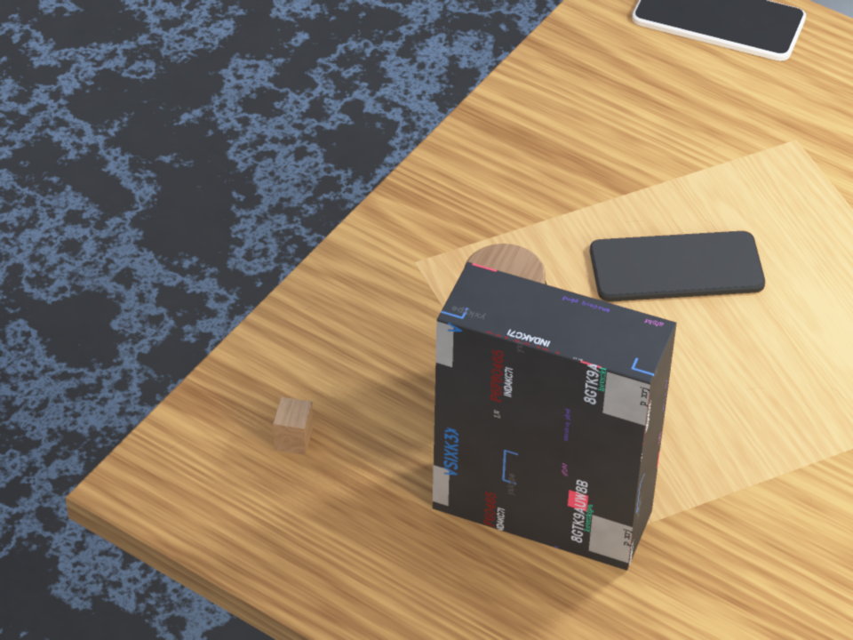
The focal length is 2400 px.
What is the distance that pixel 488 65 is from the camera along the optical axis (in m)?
3.151

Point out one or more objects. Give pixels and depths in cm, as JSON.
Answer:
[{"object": "block", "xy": [292, 426], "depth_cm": 185.7}, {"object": "phone", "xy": [727, 23], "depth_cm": 222.4}]

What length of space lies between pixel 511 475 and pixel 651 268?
1.010ft

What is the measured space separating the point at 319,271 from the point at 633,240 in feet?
0.877

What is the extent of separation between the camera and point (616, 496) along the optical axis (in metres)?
1.749

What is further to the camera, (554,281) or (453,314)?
(554,281)

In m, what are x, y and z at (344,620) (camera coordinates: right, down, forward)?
(-0.061, 0.222, 1.774)

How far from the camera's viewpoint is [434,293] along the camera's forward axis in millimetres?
1999

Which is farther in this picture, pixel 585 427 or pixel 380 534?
pixel 380 534

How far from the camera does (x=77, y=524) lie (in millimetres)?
2631

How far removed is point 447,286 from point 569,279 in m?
0.103

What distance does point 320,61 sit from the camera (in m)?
3.152

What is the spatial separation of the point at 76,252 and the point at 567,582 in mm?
1263

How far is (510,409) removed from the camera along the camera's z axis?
1725 mm

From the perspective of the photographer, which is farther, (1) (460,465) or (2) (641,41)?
(2) (641,41)

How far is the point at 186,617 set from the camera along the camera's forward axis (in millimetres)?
2550

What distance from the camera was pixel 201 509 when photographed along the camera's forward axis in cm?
184.2

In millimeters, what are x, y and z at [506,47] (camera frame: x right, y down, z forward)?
(105, -360, 3176)
